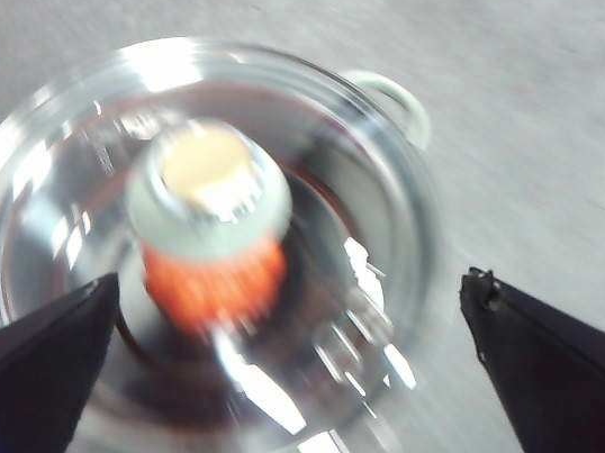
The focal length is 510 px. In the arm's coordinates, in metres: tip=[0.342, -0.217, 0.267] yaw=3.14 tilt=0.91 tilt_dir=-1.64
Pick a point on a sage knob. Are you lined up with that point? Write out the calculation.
Sage knob: pixel (208, 189)
Spot straight below the gripper: (264, 418)
Offset right in the image ≈ -0.030 m
Offset up in the image ≈ 0.063 m
Image right, in the arm's axes = (cos(yaw), sin(yaw)) = (cos(3.14), sin(3.14)) = (-1.000, 0.002)
Image up, in the arm's axes = (-sin(yaw), cos(yaw)) = (-0.002, -1.000)
Move = offset right · image right + offset up · image up = -0.030 · (-1.000, 0.002) + 0.063 · (-0.002, -1.000) = (0.030, -0.063) m
Goal = tip + move = (0.342, -0.217) + (0.030, -0.063) = (0.372, -0.280) m
Length of the move = √(0.030² + (-0.063)²) = 0.070 m
Lined up (within 0.02 m)? 0.070 ≥ 0.02, so no
